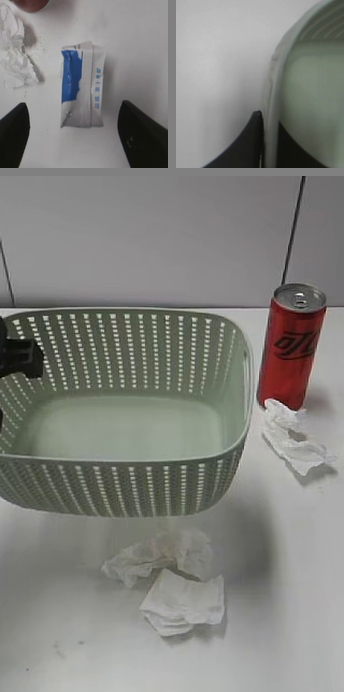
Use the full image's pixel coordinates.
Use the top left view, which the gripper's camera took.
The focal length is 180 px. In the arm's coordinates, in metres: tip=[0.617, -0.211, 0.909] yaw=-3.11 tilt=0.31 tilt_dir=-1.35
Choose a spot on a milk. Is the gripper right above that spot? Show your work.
Milk: pixel (80, 90)
Where the gripper would land: (75, 107)
Offset right in the image ≈ 0.004 m
Offset up in the image ≈ 0.014 m
Image right, in the arm's axes = (cos(yaw), sin(yaw)) = (cos(-3.11), sin(-3.11)) = (-1.000, -0.032)
Image up, in the arm's axes = (-sin(yaw), cos(yaw)) = (0.032, -1.000)
Move = offset right * image right + offset up * image up = 0.004 * (-1.000, -0.032) + 0.014 * (0.032, -1.000) = (-0.004, -0.014) m
New position = tip + move = (0.617, -0.211) + (-0.004, -0.014) = (0.613, -0.225) m
Length of the move = sqrt((-0.004)^2 + (-0.014)^2) = 0.015 m
Lined up (within 0.02 m)? 0.015 < 0.02, so yes
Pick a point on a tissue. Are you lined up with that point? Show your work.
Tissue: pixel (14, 57)
Where the gripper would land: (75, 107)
Offset right in the image ≈ -0.080 m
Offset up in the image ≈ 0.040 m
Image right, in the arm's axes = (cos(yaw), sin(yaw)) = (cos(-3.11), sin(-3.11)) = (-1.000, -0.032)
Image up, in the arm's axes = (-sin(yaw), cos(yaw)) = (0.032, -1.000)
Move = offset right * image right + offset up * image up = -0.080 * (-1.000, -0.032) + 0.040 * (0.032, -1.000) = (0.081, -0.037) m
New position = tip + move = (0.617, -0.211) + (0.081, -0.037) = (0.698, -0.248) m
Length of the move = sqrt(0.081^2 + (-0.037)^2) = 0.089 m
Lined up (within 0.02 m)? 0.089 >= 0.02, so no
